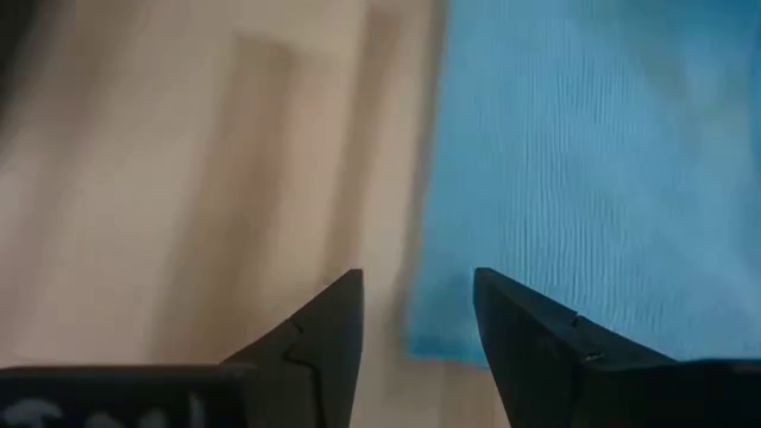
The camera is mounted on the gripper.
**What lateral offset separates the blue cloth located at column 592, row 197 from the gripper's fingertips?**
Looks like 7.1cm right.

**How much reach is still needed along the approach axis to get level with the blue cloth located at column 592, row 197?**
Around 4.5cm to go.

